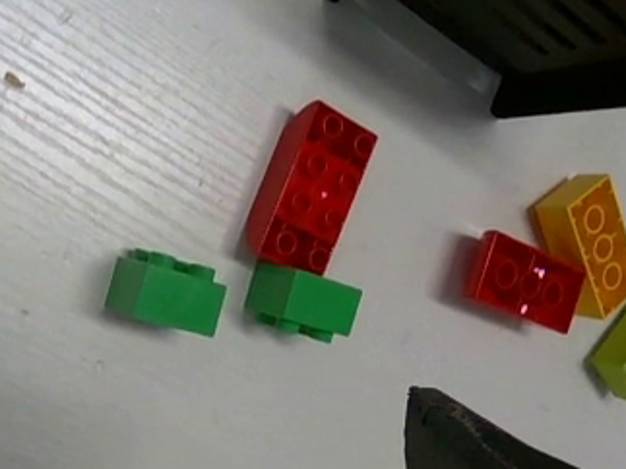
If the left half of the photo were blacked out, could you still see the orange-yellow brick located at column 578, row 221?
Yes.
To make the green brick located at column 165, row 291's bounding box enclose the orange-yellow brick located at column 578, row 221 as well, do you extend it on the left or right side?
Right.
